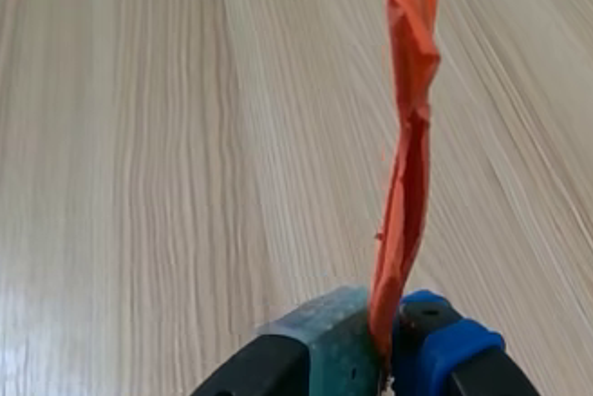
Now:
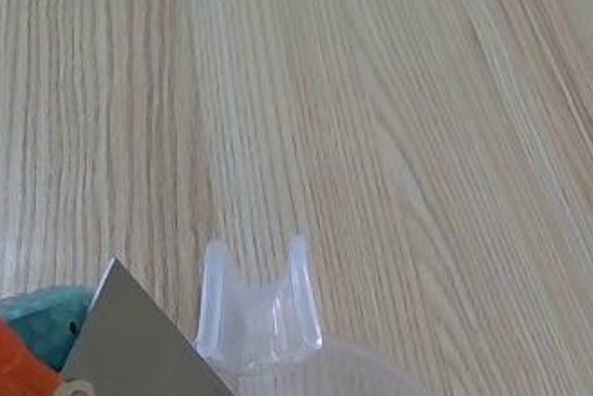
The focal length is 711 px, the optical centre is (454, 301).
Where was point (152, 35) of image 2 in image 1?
[227, 201]
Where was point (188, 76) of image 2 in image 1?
[258, 233]
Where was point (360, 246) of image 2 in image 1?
hidden
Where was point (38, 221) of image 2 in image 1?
[145, 364]
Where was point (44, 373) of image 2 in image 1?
on the gripper
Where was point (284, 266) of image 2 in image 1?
hidden
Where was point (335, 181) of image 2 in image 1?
hidden
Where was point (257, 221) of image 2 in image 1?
hidden
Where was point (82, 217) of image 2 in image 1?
[179, 358]
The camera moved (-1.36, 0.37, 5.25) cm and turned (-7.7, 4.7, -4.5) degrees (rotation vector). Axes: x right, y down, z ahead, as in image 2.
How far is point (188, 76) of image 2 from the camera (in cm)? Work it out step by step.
Match in image 1: (258, 233)
Lens distortion: small
Corrected for the turn = (258, 233) rotated by (7.7, -4.7, 4.5) degrees = (198, 113)
Parallax in y = 113 - 76 = 37 px
Pixels from centre = 113 - 301 = -188 px
Depth = (focal length · move down - pixels from centre · move ahead) / parallax = (711 · 0.37 - (-188) · 5.25) / 37 = (263.07 - (-987)) / 37 = 1250.07 / 37 = 33.8 cm
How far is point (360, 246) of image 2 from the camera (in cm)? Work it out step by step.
Match in image 1: hidden, so can't triangulate
Depth ≈ 30.1 cm
